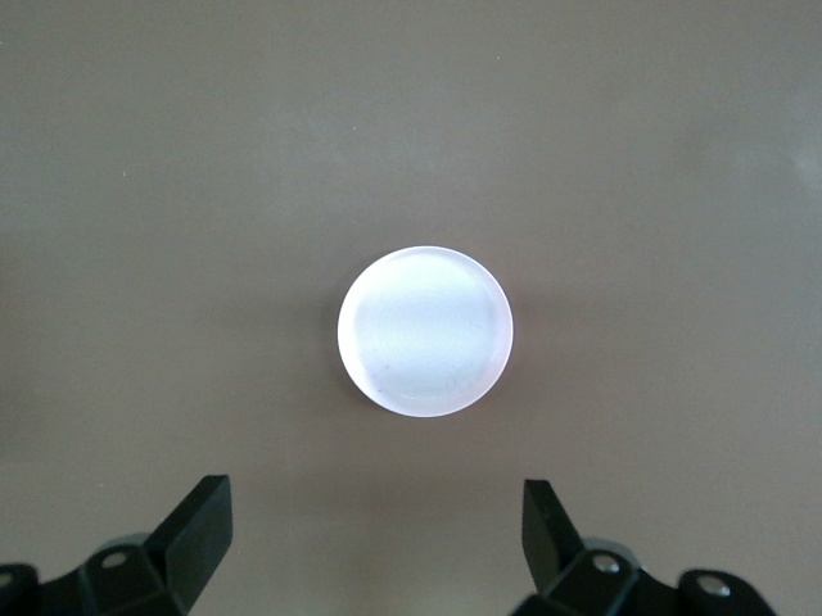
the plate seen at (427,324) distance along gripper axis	37.4 cm.
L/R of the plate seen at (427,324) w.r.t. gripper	Right.
